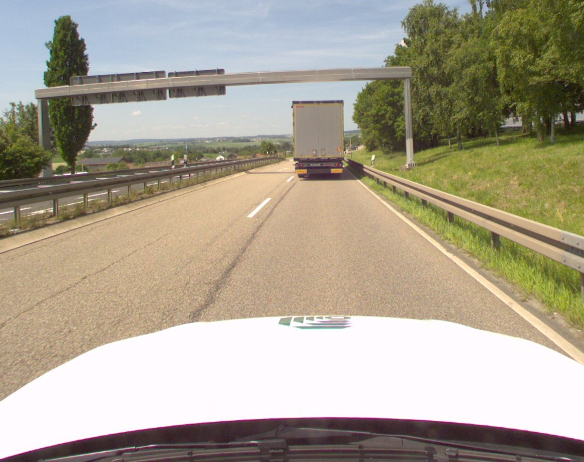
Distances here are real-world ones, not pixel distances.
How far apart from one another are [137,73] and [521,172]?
2538 cm

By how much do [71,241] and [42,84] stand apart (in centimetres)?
3172

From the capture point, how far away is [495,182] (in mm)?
14793

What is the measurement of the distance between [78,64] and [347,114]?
24.4 meters

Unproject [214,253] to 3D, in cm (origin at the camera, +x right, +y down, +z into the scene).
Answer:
(-116, 31, 693)

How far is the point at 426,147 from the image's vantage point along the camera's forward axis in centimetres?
4426

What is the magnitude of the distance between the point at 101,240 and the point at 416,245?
218 inches

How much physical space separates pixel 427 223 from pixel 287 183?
12678mm

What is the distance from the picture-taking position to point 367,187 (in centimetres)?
1787

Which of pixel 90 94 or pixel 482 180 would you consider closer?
pixel 482 180

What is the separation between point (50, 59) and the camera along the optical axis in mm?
33373

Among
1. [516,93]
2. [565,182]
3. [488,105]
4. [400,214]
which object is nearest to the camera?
[400,214]

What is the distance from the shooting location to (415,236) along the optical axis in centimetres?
782

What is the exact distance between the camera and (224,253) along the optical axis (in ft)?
22.7

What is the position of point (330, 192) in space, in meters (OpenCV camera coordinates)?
(1.44, -1.44, 16.29)

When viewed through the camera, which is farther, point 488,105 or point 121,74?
point 121,74

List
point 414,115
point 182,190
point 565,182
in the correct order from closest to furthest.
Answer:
point 565,182, point 182,190, point 414,115

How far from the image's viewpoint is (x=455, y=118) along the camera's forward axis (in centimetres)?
2852

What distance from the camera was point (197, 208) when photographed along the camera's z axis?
41.1 ft

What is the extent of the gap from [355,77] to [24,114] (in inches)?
1093

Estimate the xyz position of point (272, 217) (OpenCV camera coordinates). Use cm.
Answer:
(-44, -33, 1040)

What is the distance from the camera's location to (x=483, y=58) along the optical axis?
24.1m

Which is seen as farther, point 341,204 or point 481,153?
point 481,153
